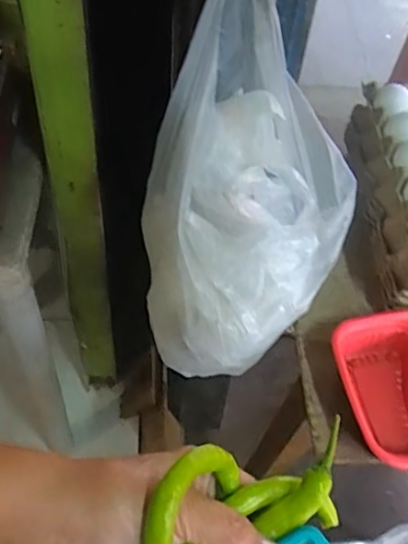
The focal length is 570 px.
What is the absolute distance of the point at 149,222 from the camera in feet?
2.040

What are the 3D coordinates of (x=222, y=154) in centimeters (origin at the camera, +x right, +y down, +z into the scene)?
(1.8, -11.3, 53.5)

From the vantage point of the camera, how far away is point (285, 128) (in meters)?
0.562

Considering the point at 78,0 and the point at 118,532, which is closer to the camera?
the point at 118,532

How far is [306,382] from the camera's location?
0.558 metres

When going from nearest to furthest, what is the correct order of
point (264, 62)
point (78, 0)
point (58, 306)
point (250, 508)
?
point (250, 508) → point (264, 62) → point (78, 0) → point (58, 306)

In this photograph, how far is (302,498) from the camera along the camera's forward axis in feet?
1.040

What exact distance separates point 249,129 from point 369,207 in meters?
0.194

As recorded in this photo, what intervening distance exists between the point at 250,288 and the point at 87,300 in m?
0.631

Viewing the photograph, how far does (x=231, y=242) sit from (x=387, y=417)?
0.221m

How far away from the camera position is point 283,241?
514 millimetres

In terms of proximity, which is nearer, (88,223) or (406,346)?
(406,346)

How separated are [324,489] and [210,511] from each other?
0.208 feet

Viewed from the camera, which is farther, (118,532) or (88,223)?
(88,223)

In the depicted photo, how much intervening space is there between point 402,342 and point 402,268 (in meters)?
0.077

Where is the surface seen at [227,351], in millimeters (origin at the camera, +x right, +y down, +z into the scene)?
(22, 75, 542)

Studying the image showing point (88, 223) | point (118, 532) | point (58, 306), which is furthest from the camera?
point (58, 306)

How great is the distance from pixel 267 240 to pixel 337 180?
0.086m

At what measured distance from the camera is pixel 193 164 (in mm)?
528

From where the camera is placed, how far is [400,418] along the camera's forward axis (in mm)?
538

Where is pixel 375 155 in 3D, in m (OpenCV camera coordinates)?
(0.208, -0.142, 0.674)

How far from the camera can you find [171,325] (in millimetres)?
600

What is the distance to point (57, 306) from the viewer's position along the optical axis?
1559mm
